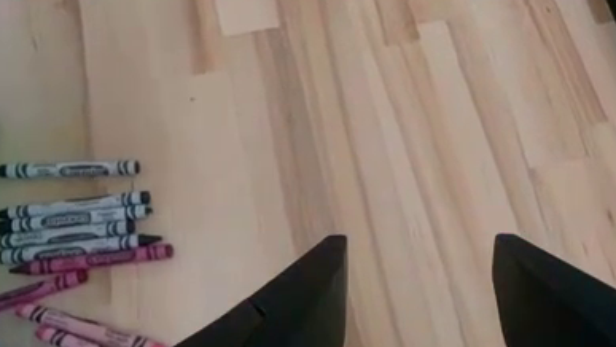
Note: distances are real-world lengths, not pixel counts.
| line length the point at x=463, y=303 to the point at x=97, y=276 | 222mm |
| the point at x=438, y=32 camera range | 369mm |
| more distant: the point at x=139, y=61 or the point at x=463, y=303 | the point at x=139, y=61 |
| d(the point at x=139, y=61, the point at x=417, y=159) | 201mm |
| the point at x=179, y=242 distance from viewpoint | 331mm |
